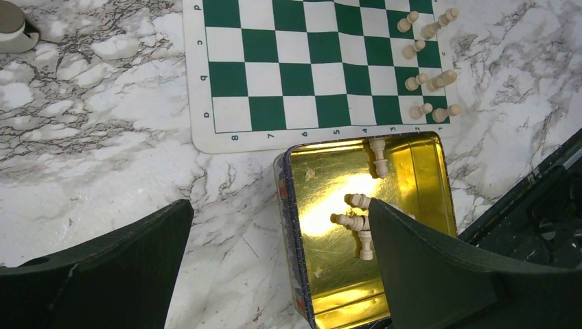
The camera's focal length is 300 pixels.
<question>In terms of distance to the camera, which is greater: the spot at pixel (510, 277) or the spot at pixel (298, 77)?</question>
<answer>The spot at pixel (298, 77).</answer>
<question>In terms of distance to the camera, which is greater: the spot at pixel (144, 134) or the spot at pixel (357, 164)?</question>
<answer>The spot at pixel (357, 164).</answer>
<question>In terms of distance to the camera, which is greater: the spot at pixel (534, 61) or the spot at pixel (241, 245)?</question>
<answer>The spot at pixel (534, 61).</answer>
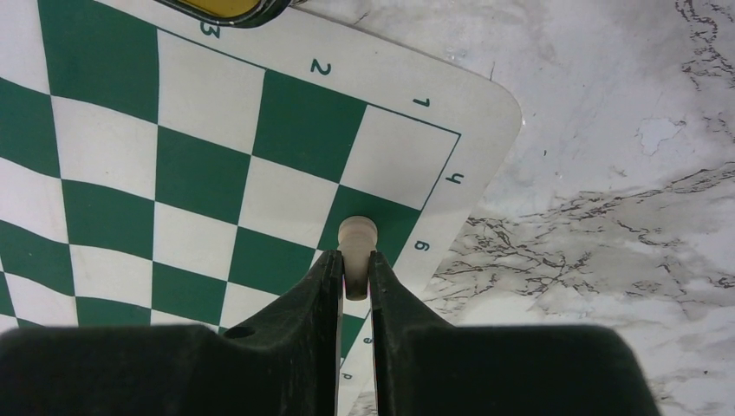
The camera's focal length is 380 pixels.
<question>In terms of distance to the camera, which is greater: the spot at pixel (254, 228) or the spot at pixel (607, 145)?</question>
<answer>The spot at pixel (254, 228).</answer>
